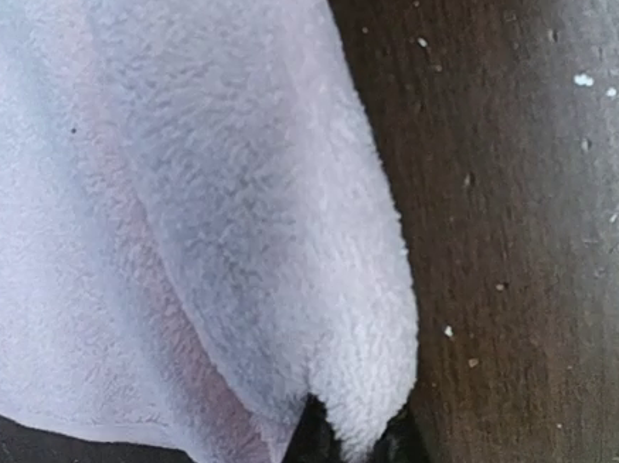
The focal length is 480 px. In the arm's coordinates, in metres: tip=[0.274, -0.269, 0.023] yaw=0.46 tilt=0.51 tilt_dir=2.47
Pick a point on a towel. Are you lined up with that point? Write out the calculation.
Towel: pixel (148, 247)
Where the gripper would land: (358, 413)
Gap right in the picture ≈ -0.050 m
Gap up in the picture ≈ 0.035 m
Picture right, in the arm's axes = (cos(yaw), sin(yaw)) = (cos(0.46), sin(0.46)) = (0.896, 0.444)
Picture up, in the arm's axes = (-sin(yaw), cos(yaw)) = (-0.444, 0.896)
Move = gap right · picture right + gap up · picture up = -0.050 · (0.896, 0.444) + 0.035 · (-0.444, 0.896) = (-0.060, 0.009) m
New position = tip + move = (0.274, -0.269) + (-0.060, 0.009) = (0.214, -0.260) m
Distance to move = √((-0.060)² + 0.009²) = 0.061 m
Lined up (within 0.02 m)? 0.061 ≥ 0.02, so no
